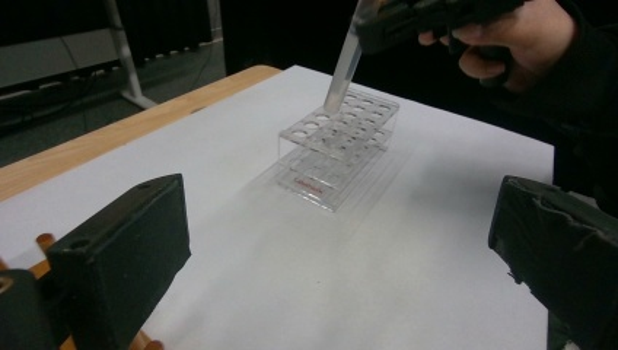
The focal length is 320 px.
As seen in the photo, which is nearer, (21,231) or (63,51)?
(21,231)

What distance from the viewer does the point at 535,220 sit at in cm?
7.3

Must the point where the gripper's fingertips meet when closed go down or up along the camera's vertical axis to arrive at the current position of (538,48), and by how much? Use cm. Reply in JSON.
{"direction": "up", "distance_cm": 10.7}

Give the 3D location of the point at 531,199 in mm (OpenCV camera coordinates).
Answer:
(53, 6, 74)

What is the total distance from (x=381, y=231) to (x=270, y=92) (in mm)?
350

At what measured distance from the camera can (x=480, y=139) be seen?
493 millimetres

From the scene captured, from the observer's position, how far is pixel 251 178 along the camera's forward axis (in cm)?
38.6

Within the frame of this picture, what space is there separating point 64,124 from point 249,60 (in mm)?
977

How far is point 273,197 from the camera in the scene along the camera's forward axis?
1.192ft

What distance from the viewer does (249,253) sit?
302 mm

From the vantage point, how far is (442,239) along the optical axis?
329 mm

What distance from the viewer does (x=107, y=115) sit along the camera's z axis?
5.424 feet

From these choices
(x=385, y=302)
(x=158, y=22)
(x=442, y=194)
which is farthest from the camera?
(x=158, y=22)

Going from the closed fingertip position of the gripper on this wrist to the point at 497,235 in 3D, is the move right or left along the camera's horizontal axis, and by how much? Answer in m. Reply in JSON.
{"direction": "right", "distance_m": 0.042}

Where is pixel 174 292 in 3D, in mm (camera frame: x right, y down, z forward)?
(-113, 98, 265)

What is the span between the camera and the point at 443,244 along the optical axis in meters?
0.325

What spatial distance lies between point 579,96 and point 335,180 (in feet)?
0.755

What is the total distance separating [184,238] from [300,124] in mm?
280

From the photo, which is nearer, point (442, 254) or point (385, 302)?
point (385, 302)

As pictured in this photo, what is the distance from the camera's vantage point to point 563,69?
0.258m

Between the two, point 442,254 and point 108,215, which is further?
point 442,254

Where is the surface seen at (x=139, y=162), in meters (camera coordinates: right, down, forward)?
(-0.212, -0.016, 0.394)

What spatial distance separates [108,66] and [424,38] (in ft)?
7.610

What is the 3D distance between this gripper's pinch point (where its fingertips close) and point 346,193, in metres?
0.266

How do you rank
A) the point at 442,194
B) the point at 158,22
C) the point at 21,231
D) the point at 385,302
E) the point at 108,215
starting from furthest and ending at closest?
the point at 158,22, the point at 442,194, the point at 21,231, the point at 385,302, the point at 108,215

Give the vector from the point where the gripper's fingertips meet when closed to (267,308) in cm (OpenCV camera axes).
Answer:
(-4.4, 10.2, 14.7)

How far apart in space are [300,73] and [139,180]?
39.9cm
